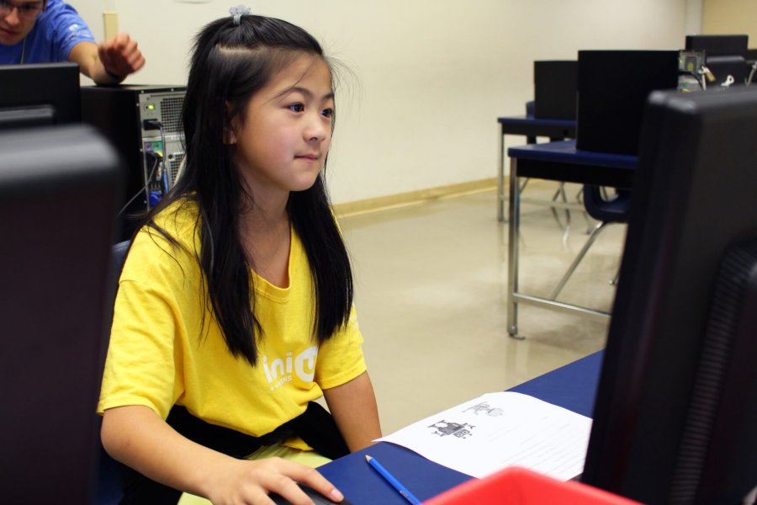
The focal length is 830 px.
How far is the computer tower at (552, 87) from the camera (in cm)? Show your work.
Opposite edges: (555, 60), (555, 119)
Actual size ≈ 32.0 cm
Size in pixels = 119 - 60 = 59 px
Depth = focal length · actual size / size in pixels = 830 · 32.0 / 59 = 450.2 cm
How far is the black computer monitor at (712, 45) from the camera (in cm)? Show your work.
Opposite edges: (684, 45), (748, 45)
Actual size ≈ 27.1 cm
Size in pixels = 748 - 684 = 64 px
Depth = focal length · actual size / size in pixels = 830 · 27.1 / 64 = 351.5 cm
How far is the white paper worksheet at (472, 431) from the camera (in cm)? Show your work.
Opposite edges: (379, 439), (588, 445)
Actual size ≈ 22.9 cm
Size in pixels = √((588 - 379)² + (445 - 439)²) = 209 px
Depth = focal length · actual size / size in pixels = 830 · 22.9 / 209 = 90.9 cm
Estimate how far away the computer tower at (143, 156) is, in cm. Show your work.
Opposite edges: (127, 84), (127, 240)
Actual size ≈ 32.8 cm
Size in pixels = 240 - 84 = 156 px
Depth = focal length · actual size / size in pixels = 830 · 32.8 / 156 = 174.5 cm
